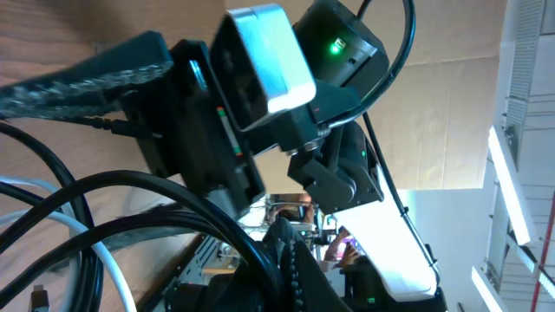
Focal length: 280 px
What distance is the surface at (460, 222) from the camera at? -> 141.2 in
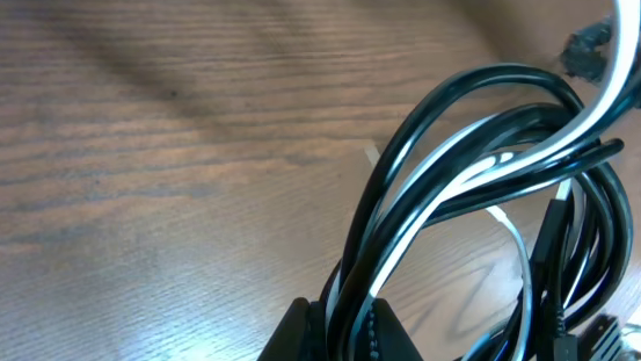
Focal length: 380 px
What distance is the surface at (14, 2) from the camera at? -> 8.9 in
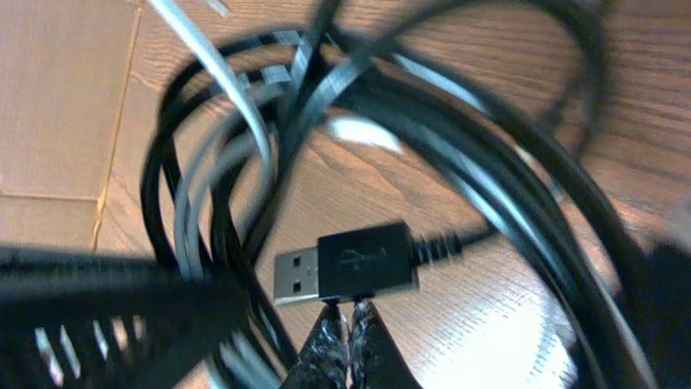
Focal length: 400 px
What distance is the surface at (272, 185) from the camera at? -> 4.6 in
